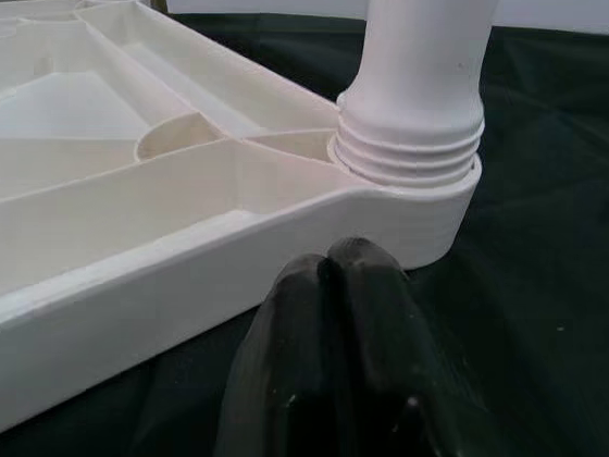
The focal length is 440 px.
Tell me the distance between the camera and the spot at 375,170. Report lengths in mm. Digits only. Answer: 140
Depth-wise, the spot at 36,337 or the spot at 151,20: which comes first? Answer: spot at 36,337
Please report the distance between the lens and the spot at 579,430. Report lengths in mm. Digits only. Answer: 113
